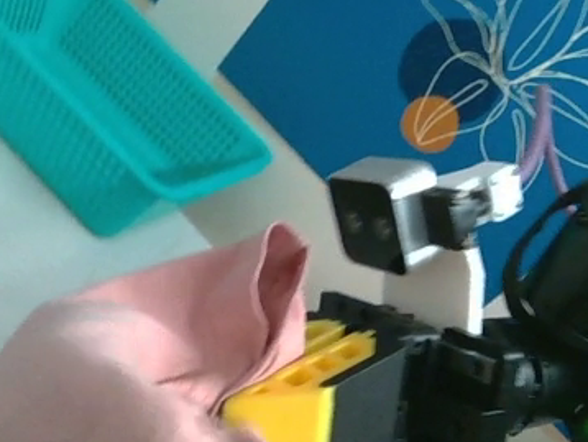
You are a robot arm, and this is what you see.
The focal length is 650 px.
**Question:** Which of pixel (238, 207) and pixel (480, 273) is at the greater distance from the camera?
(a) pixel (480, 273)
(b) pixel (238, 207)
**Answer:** b

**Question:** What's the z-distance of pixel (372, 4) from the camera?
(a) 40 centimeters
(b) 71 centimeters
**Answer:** b

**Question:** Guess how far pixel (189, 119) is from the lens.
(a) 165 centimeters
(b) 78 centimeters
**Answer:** b

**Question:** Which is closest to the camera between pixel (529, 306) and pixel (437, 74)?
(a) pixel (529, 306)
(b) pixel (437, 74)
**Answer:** a

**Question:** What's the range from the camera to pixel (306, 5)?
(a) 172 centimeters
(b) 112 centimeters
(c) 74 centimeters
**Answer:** c

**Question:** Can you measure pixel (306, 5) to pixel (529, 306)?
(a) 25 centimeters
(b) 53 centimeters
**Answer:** b

